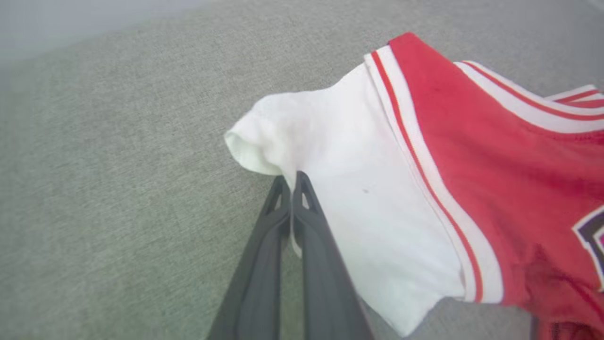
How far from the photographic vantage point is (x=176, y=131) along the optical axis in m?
0.149

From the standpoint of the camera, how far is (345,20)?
0.211 m

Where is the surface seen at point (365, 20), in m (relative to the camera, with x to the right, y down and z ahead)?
(0.062, -0.133, 0.213)

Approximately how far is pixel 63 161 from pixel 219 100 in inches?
3.98

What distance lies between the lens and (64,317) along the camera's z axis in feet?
0.340

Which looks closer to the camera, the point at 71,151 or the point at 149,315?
the point at 149,315

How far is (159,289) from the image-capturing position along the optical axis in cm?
11.2

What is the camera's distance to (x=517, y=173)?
131 millimetres

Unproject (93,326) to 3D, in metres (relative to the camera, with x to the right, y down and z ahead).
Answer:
(-0.098, 0.078, 0.103)

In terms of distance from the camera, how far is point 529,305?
11.9 cm

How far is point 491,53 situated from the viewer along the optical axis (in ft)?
0.683

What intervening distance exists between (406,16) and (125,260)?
0.959ft

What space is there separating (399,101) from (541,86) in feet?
0.548

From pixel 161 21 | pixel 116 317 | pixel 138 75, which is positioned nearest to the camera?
pixel 116 317

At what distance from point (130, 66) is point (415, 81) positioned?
0.206 metres

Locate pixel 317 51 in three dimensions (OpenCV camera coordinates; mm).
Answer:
(14, -91, 188)

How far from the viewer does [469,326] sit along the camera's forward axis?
0.389 feet

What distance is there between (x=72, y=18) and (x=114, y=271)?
348 mm

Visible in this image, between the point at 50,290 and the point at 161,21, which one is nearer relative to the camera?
the point at 50,290

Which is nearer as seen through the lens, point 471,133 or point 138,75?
point 471,133

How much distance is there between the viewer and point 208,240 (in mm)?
123

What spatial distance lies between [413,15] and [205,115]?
0.219m

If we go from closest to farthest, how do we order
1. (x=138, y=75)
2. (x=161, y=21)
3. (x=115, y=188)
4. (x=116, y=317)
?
(x=116, y=317) → (x=115, y=188) → (x=138, y=75) → (x=161, y=21)
